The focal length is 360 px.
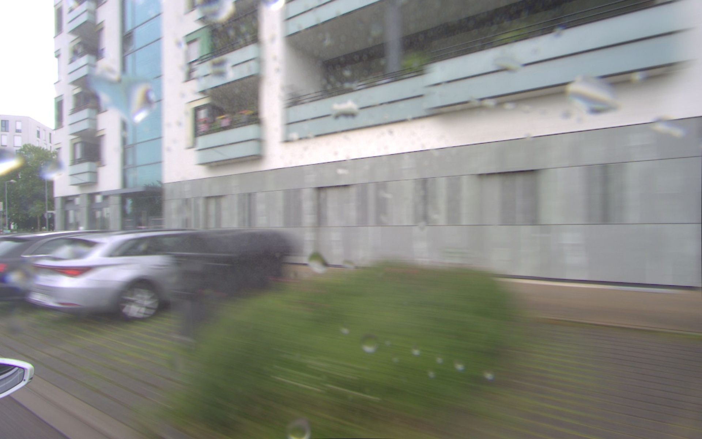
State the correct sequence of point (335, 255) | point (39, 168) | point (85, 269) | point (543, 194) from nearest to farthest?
point (85, 269), point (543, 194), point (335, 255), point (39, 168)

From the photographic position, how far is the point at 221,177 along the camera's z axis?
47.2 feet

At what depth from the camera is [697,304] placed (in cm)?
608

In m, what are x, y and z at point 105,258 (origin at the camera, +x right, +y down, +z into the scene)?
(-3.85, 0.48, 5.61)

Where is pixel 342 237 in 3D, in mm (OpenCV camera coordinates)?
(-296, 350, 11502)

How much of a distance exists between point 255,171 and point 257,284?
989 cm

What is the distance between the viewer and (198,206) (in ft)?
49.8

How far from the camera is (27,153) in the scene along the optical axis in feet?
208

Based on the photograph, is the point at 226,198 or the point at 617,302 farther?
the point at 226,198

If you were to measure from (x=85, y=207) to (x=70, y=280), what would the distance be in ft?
63.6

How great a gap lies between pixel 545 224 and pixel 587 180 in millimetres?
1225

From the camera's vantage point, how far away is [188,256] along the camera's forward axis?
12.9ft

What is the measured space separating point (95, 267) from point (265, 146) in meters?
8.40

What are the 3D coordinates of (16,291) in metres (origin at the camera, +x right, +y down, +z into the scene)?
(-6.03, 1.14, 6.47)

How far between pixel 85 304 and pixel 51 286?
48 centimetres

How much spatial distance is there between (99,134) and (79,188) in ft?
12.1

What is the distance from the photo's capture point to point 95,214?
20.8 m

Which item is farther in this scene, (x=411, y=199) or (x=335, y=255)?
(x=335, y=255)

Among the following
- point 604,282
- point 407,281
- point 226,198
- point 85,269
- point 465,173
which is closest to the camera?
point 407,281

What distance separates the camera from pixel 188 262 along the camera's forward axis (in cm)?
399

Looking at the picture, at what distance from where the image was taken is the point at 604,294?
714 cm

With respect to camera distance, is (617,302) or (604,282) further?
(604,282)

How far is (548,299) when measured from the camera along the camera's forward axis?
823 cm
